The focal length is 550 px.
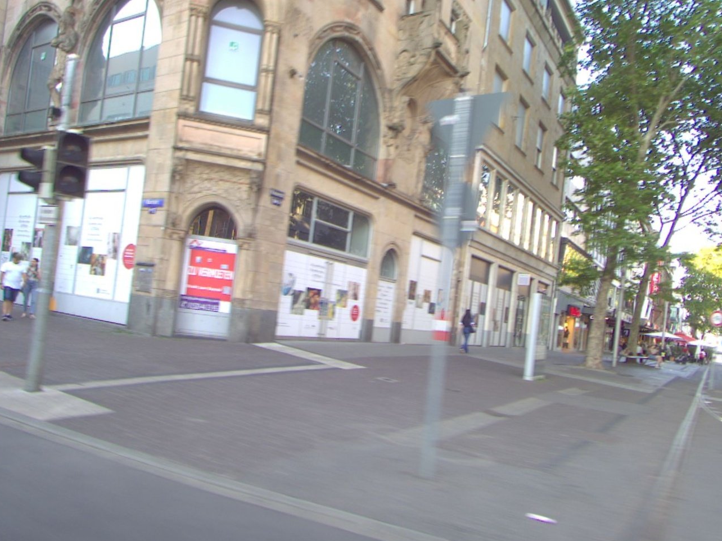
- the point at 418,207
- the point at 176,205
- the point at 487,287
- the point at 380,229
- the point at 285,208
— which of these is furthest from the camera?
the point at 487,287

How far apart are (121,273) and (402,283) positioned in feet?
31.8

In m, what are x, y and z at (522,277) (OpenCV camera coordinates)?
(9.08, 0.40, 31.39)

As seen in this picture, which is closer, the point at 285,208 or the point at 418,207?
the point at 285,208

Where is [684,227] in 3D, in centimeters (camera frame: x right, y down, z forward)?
(1918, -244, 3330)

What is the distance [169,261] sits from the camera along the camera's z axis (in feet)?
43.2

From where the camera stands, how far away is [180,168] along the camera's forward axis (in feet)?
41.8

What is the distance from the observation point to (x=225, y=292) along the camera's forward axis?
14.0 m

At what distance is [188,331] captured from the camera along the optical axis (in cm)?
1374

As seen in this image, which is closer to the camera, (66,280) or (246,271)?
(246,271)

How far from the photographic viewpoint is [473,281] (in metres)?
26.5

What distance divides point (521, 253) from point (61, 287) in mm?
23263

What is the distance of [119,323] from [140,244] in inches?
90.1

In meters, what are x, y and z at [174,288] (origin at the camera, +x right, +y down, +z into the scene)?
(-4.46, 0.41, 13.16)

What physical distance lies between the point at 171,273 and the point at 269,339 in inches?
112

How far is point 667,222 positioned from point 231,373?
102 feet

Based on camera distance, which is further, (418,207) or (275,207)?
(418,207)

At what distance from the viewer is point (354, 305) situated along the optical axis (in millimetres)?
18088

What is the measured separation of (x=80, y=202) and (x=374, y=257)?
1243 cm

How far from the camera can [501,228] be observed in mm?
28462

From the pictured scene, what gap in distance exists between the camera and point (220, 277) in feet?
45.9

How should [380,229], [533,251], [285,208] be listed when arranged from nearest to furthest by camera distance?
[285,208]
[380,229]
[533,251]

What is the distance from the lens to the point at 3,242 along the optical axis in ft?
59.3
